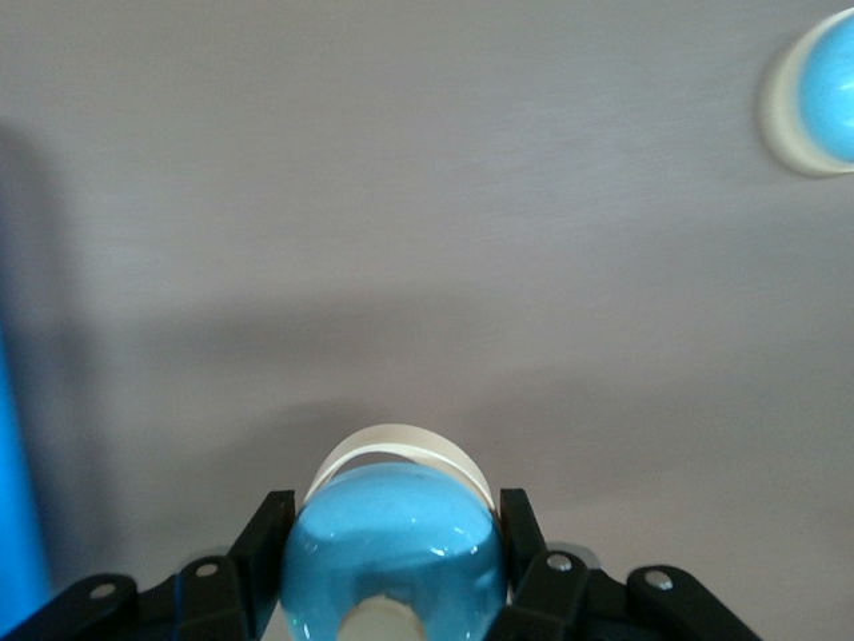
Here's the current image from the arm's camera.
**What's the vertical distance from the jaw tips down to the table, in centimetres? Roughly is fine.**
Approx. 8 centimeters

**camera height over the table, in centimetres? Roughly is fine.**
Approx. 23 centimeters

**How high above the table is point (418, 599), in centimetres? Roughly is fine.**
Approx. 12 centimeters

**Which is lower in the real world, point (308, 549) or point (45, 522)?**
Point (45, 522)

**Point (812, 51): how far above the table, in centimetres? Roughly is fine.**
Approx. 2 centimeters

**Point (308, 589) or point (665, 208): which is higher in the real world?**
Point (308, 589)

